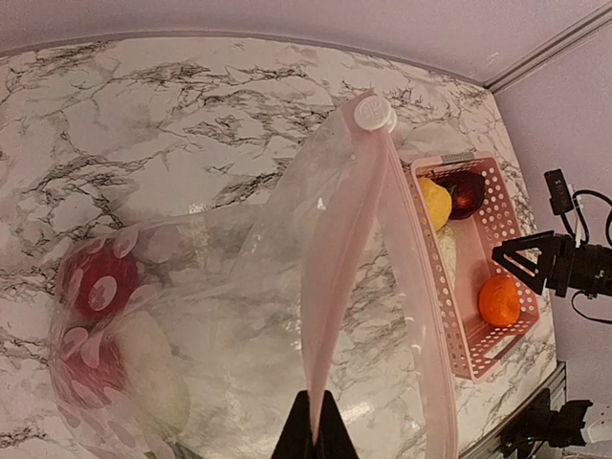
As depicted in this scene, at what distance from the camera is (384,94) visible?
19.46 inches

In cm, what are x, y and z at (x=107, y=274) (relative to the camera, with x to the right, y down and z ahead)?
(-19.4, 3.7, 26.4)

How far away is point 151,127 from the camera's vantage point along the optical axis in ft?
1.085

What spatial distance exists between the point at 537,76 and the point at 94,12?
0.880 metres

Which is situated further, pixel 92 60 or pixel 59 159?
pixel 92 60

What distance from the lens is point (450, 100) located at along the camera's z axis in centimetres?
57.6

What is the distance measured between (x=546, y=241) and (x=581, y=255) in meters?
0.048

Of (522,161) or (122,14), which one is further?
(522,161)

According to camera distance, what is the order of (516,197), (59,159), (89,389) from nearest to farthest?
(89,389), (59,159), (516,197)

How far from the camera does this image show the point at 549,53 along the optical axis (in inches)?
20.41

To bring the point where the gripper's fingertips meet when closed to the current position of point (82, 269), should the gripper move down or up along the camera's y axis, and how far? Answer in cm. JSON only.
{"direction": "up", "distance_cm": 2.1}

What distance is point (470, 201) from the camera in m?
0.432

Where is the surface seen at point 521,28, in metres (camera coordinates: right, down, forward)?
(0.428, -0.423, 0.468)

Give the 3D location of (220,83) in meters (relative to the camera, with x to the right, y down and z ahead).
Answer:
(-0.119, -0.198, 0.378)

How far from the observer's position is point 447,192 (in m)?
0.393

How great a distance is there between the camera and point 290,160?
39.3 centimetres

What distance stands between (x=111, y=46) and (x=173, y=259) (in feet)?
1.005

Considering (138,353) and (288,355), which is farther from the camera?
(288,355)

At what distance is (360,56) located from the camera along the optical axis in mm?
495

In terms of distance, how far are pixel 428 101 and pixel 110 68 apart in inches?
20.71

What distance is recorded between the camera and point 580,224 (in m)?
0.275

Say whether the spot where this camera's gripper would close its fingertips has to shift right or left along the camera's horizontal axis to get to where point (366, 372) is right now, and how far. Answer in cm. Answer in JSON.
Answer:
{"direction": "right", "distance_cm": 6.7}

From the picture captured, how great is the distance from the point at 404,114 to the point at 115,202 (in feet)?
1.474

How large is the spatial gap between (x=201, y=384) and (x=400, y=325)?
260mm

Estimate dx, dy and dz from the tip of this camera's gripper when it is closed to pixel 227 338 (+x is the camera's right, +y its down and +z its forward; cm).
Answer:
(-9.0, 5.4, 22.6)

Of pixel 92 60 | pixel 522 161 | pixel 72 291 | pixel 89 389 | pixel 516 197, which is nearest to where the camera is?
pixel 89 389

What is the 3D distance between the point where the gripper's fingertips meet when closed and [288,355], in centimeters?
26.1
